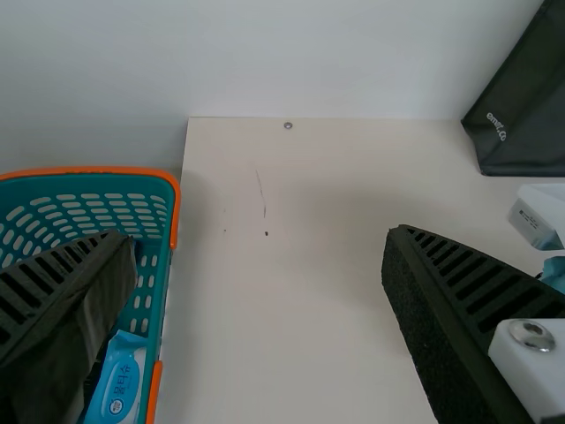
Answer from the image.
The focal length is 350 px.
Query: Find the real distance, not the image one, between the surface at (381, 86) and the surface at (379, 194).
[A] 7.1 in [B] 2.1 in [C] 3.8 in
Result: A
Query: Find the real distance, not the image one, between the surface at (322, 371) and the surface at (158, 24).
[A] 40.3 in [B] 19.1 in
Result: B
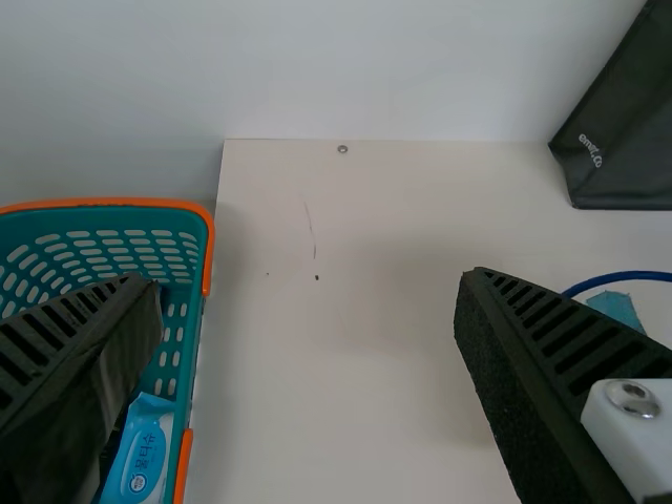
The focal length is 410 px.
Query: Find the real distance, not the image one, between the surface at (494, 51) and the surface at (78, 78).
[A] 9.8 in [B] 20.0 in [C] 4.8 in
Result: B
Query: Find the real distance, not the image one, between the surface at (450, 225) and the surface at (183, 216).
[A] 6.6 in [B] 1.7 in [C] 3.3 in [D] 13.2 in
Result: D
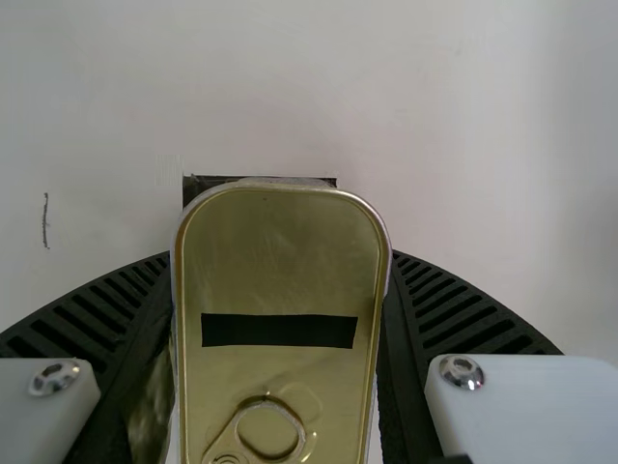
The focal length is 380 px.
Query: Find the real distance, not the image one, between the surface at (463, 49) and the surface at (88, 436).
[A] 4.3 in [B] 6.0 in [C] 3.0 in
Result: B
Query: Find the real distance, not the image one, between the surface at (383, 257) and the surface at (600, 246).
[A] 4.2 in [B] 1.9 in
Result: A
